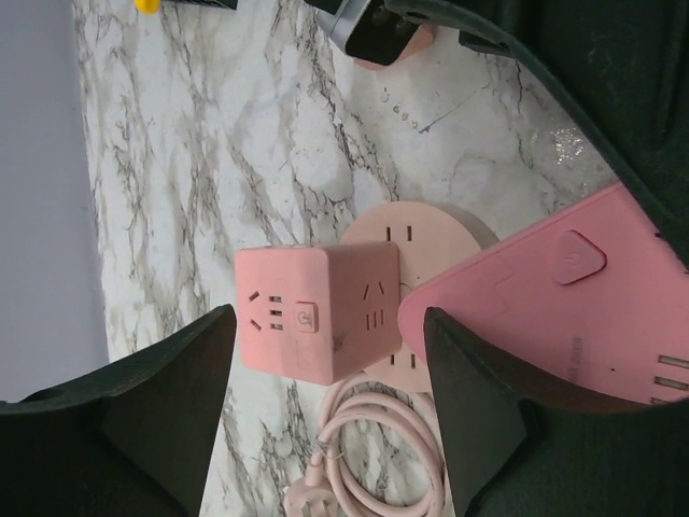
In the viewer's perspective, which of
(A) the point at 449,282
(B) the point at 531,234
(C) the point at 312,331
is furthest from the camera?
(C) the point at 312,331

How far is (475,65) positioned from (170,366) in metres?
0.21

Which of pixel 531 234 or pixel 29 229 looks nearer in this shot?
pixel 531 234

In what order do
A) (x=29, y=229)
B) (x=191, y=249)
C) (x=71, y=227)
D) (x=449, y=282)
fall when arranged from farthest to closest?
1. (x=71, y=227)
2. (x=29, y=229)
3. (x=191, y=249)
4. (x=449, y=282)

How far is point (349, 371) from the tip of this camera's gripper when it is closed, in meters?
0.05

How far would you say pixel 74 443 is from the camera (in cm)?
6.2

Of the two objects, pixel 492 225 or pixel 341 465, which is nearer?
pixel 492 225

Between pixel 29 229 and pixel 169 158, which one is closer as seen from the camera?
pixel 169 158

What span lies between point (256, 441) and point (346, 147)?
0.25m

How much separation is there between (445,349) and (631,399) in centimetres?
5.6

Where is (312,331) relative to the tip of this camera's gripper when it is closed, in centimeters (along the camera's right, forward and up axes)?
(-0.8, 2.9, -1.0)

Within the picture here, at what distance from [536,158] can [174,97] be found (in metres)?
0.33

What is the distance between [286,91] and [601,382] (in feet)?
0.87

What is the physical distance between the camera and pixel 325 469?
28.4cm

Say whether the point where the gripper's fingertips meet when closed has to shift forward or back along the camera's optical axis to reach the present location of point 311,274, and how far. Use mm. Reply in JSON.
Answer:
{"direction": "forward", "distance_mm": 28}

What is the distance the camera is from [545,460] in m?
0.06

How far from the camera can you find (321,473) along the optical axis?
0.28 m

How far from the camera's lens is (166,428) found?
0.09 metres

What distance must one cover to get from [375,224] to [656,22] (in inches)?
5.75

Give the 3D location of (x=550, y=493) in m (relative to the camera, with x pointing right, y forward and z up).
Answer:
(0.031, 0.063, -0.035)

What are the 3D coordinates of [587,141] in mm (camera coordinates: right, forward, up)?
(108, 189, 55)

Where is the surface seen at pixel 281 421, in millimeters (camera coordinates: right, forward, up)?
(-52, 329, -123)

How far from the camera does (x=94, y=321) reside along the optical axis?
52.4cm

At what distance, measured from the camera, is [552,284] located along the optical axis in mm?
130

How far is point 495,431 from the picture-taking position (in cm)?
7.8

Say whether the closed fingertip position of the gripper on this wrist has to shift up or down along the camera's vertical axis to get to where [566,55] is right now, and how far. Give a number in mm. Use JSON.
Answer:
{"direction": "up", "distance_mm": 74}

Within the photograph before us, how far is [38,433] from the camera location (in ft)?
0.18
